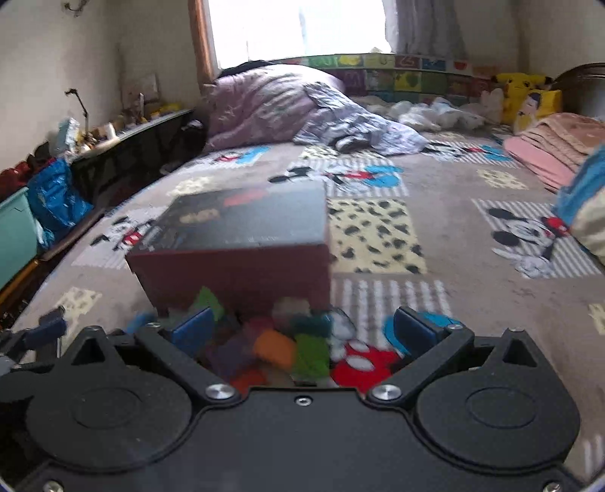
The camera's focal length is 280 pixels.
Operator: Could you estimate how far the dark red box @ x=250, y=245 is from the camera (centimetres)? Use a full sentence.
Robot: The camera is separated from the dark red box @ x=250, y=245 by 32.0 cm.
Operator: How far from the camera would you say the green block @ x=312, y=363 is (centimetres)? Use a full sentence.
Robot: In this image, the depth of the green block @ x=312, y=363 is roughly 28.8 cm.
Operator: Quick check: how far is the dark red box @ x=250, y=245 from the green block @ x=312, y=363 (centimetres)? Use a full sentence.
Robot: The actual distance between the dark red box @ x=250, y=245 and the green block @ x=312, y=363 is close to 14.9 cm.
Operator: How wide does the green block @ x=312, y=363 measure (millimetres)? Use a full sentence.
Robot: The real-world width of the green block @ x=312, y=363 is close to 36 mm.
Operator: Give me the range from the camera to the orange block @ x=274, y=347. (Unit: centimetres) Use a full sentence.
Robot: The estimated depth of the orange block @ x=274, y=347 from the camera is 30.4 cm.
